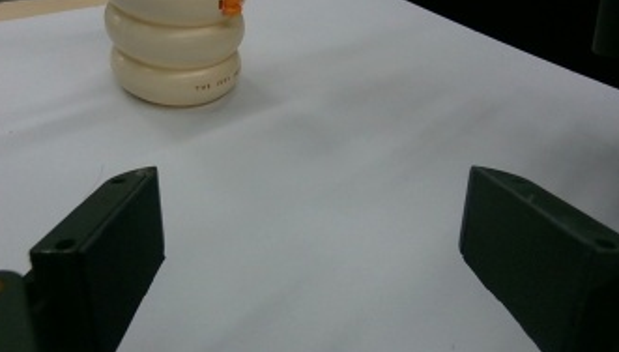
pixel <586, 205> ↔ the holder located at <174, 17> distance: 0.324 meters
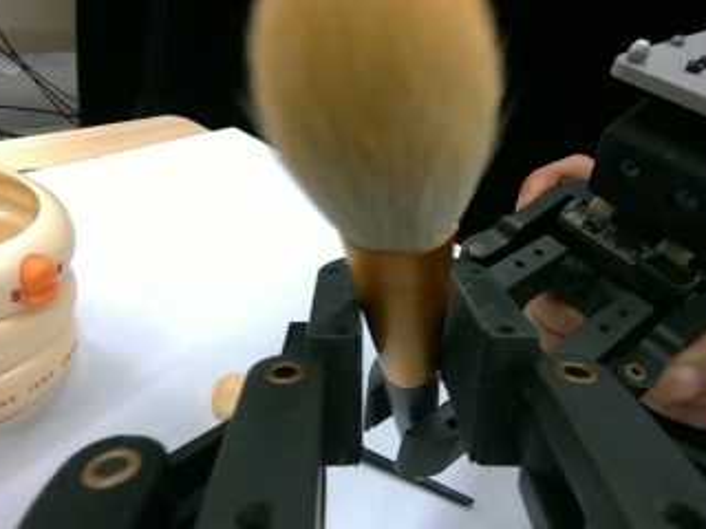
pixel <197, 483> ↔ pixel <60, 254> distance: 0.190 meters
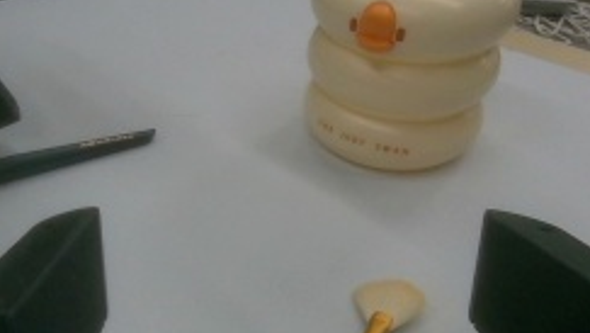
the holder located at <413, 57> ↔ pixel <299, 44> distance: 0.192 meters
